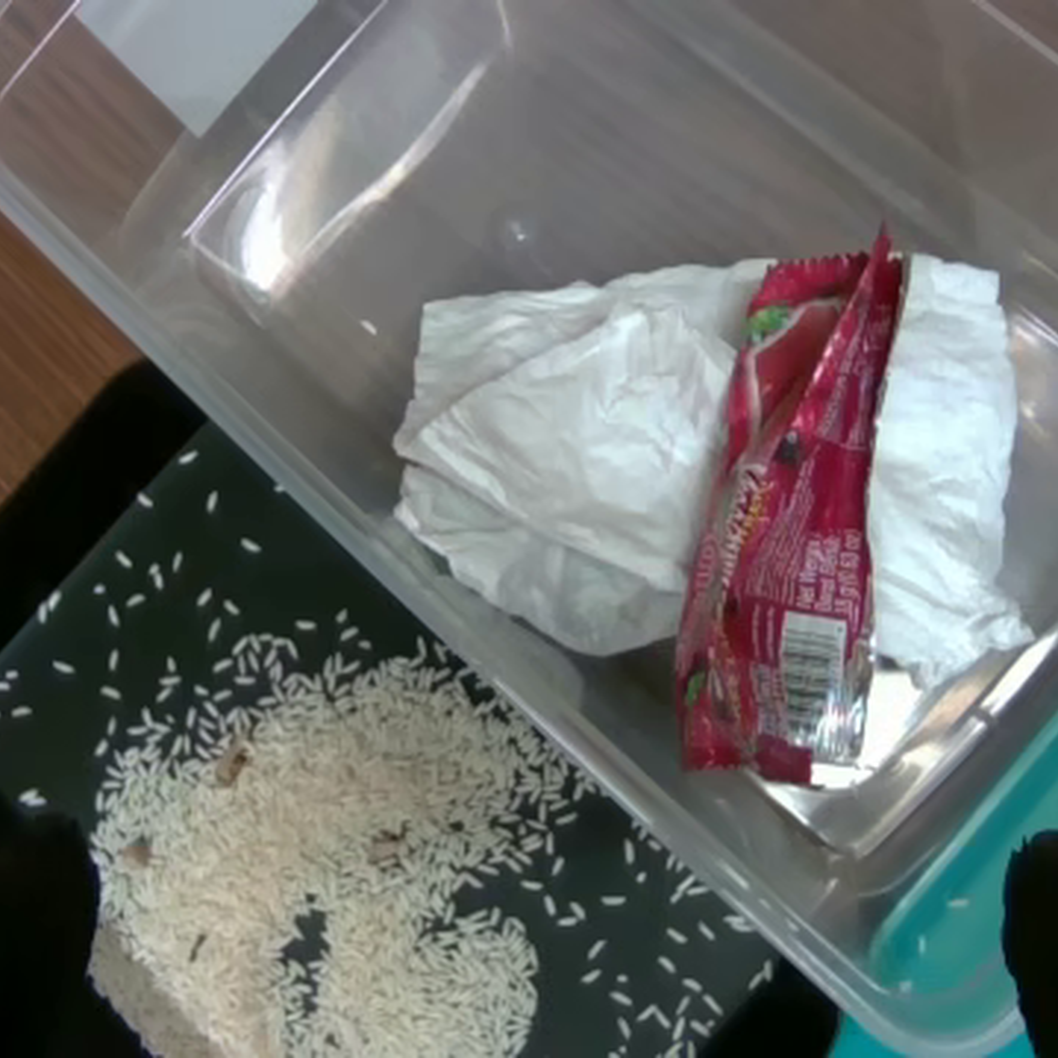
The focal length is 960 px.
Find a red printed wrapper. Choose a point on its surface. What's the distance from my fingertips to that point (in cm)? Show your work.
Where the fingertips would meet: pixel (546, 870), depth ≈ 9.5 cm
Red printed wrapper: pixel (777, 606), depth ≈ 24.0 cm
Ahead = object depth - fingertip depth = 24.0 - 9.5 = 14.5 cm
Right of the fingertips ≈ 5.6 cm
Down from the fingertips ≈ -1.5 cm
Straight-line distance = √(ahead² + right² + down²) = √(14.5² + 5.6² + (-1.5)²) = 15.6 cm
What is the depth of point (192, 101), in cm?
28.3
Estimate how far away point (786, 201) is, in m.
0.297
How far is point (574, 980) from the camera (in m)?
0.287
